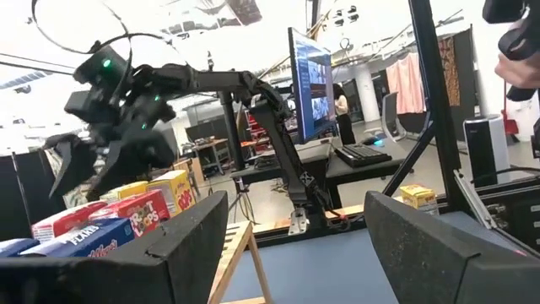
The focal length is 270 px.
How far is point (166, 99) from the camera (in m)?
0.47
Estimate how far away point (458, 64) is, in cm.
378.5
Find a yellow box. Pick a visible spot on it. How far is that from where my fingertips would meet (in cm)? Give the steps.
Where the fingertips would meet: pixel (297, 202), depth ≈ 11.0 cm
Yellow box: pixel (417, 195), depth ≈ 54.3 cm
Forward = object depth - fingertip depth = 54.3 - 11.0 = 43.3 cm
Right of the fingertips ≈ 27.9 cm
Down from the fingertips ≈ 6.3 cm
Distance = √(forward² + right² + down²) = √(43.3² + 27.9² + 6.3²) = 51.9 cm
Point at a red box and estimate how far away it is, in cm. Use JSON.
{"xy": [137, 203], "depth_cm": 31.1}
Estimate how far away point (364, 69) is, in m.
4.96
